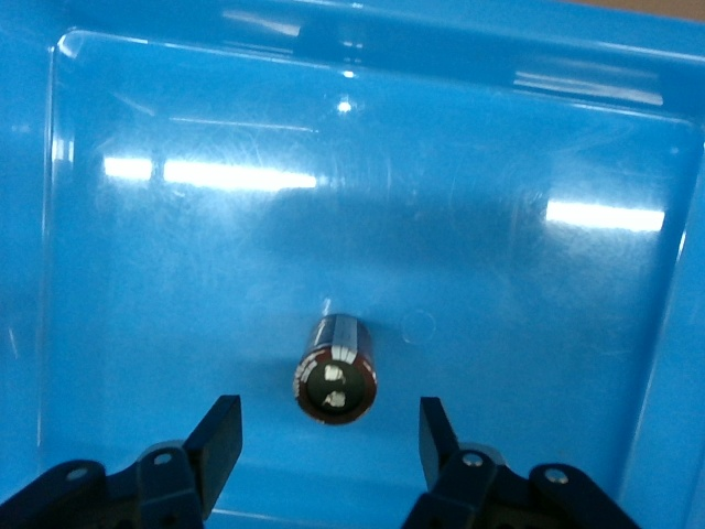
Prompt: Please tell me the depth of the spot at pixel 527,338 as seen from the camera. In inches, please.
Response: Maybe 7.9 inches.

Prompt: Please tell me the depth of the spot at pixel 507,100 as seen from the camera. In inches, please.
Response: Maybe 7.2 inches.

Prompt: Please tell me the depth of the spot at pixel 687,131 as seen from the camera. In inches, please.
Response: Maybe 7.3 inches.

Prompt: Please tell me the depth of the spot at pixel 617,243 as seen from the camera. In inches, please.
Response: Maybe 7.6 inches.

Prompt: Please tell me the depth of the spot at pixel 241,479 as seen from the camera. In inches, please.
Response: Maybe 8.2 inches.

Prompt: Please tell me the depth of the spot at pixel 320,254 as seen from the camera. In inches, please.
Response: Maybe 7.6 inches.

